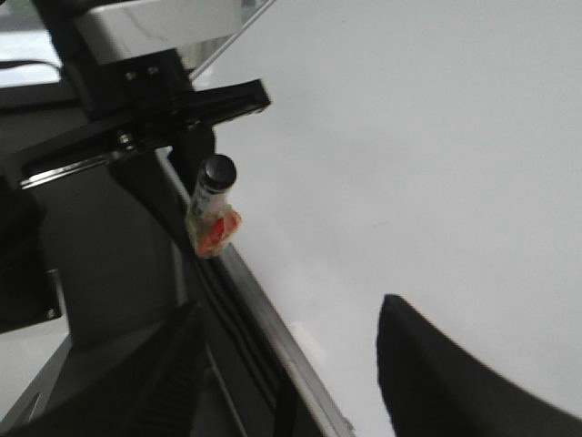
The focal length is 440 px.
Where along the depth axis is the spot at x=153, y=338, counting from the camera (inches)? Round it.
about 4 in
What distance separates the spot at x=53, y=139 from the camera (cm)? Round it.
about 23 cm
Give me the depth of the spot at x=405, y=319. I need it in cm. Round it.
about 10 cm
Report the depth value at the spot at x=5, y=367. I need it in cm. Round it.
about 47 cm
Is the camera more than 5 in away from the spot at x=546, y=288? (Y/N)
Y
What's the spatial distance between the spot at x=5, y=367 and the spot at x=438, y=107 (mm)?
about 515 mm
